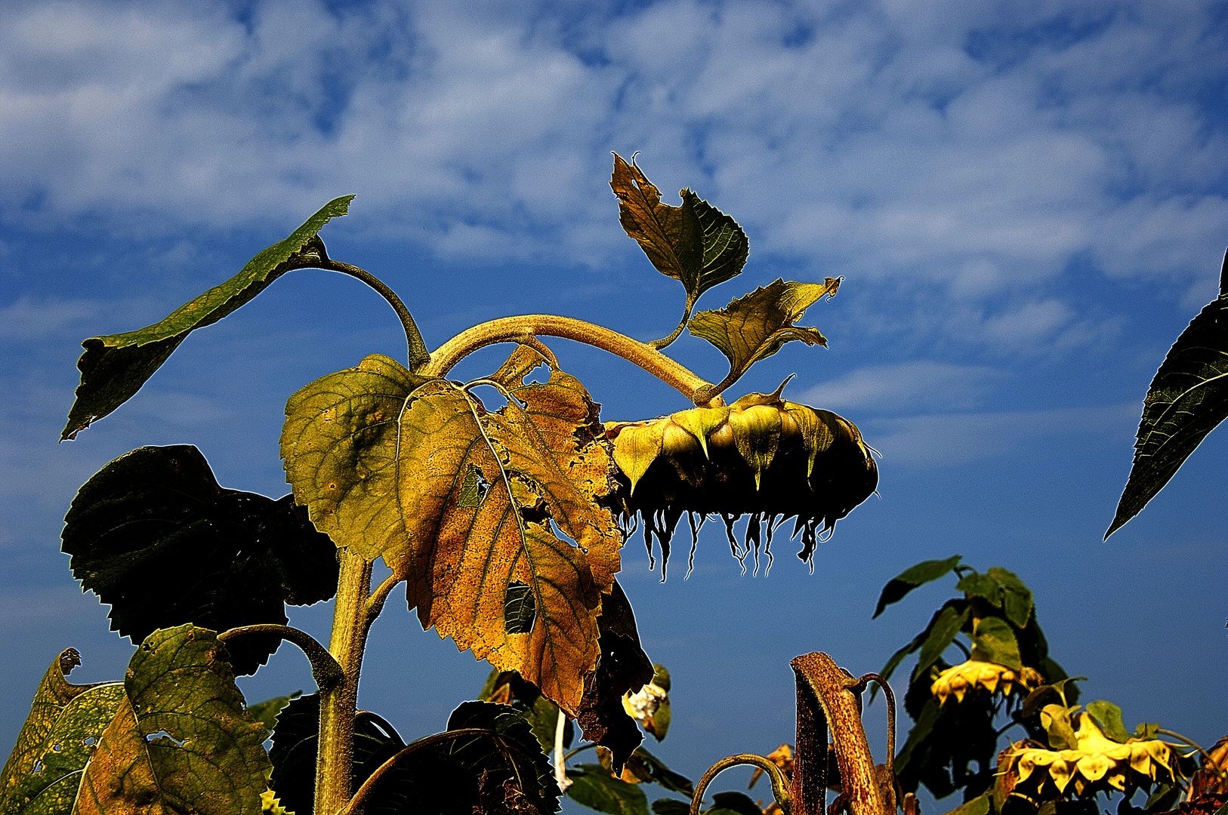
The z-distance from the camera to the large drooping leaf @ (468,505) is 95.6 centimetres.
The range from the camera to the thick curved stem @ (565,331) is 110.0 centimetres.
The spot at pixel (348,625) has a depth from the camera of 103.2 centimetres.
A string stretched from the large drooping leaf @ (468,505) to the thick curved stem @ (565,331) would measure 19.1 centimetres.
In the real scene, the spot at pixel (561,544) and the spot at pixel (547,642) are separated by 6.1 centimetres, point to point.
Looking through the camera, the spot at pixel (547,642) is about 93.4 centimetres away.
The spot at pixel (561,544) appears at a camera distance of 95.3 centimetres.
